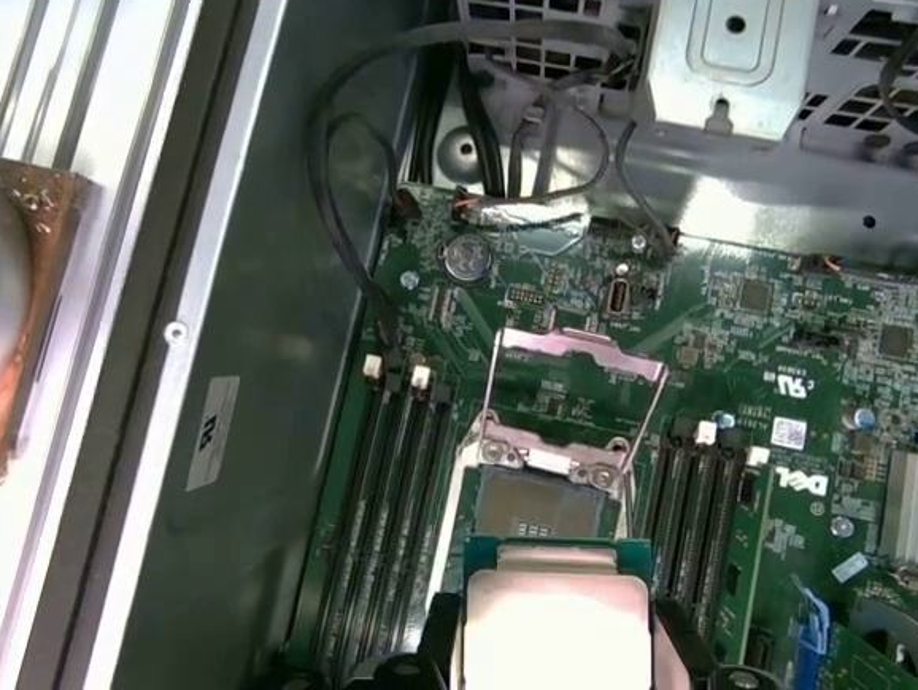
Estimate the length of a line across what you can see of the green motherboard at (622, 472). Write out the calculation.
Real size: about 23.8 cm
Edges: (337, 422), (907, 523)
Size in pixels = sqrt((907 - 337)^2 + (523 - 422)^2) = 579 px
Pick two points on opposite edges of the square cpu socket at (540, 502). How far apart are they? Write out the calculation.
Real size: about 5.3 cm
Edges: (475, 502), (604, 502)
Size in pixels = 604 - 475 = 129 px
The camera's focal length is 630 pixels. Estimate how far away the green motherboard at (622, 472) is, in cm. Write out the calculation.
Distance from the camera = focal length * real size / size in pixels = 630 * 23.8 / 579 = 25.9 cm
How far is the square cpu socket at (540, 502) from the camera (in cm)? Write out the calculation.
Distance from the camera = focal length * real size / size in pixels = 630 * 5.3 / 129 = 25.9 cm
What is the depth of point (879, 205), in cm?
27.4
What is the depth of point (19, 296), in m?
0.26
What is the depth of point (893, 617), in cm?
23.8
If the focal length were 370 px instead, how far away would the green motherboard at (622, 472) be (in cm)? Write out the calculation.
Distance from the camera = focal length * real size / size in pixels = 370 * 23.8 / 579 = 15.2 cm
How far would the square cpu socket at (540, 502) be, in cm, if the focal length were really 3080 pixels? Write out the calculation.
Distance from the camera = focal length * real size / size in pixels = 3080 * 5.3 / 129 = 126.5 cm
